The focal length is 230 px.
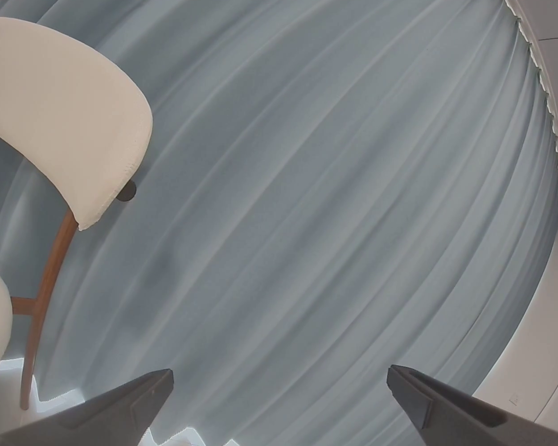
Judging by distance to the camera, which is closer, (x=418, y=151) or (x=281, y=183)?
(x=281, y=183)

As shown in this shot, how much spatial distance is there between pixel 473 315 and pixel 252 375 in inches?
42.17

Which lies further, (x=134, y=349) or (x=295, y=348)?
(x=295, y=348)

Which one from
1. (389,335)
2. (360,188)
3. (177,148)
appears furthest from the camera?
(389,335)

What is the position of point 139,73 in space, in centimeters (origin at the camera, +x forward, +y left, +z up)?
(39.2, 27.9, 31.7)

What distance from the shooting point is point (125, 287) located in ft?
1.445

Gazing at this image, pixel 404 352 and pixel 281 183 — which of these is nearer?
pixel 281 183

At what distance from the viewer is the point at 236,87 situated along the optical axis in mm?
452

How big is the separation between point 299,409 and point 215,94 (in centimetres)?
94.8

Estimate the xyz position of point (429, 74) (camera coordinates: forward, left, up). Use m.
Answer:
(0.573, -0.449, 0.467)

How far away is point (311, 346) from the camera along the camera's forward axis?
0.626m

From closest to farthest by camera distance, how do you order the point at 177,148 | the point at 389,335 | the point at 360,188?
1. the point at 177,148
2. the point at 360,188
3. the point at 389,335

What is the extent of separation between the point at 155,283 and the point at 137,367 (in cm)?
26.4

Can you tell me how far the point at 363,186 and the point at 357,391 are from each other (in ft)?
2.393

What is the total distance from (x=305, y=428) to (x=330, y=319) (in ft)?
1.633

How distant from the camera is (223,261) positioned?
0.490 m

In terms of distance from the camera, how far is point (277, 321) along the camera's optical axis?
54.6 centimetres

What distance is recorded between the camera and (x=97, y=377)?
0.443 metres

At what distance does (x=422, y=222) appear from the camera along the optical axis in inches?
25.00

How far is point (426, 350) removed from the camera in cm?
77.3

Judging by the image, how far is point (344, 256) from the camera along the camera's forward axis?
62.3 cm

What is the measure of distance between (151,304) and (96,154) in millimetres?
377

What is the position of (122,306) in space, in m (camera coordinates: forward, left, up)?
(0.449, 0.366, -0.185)
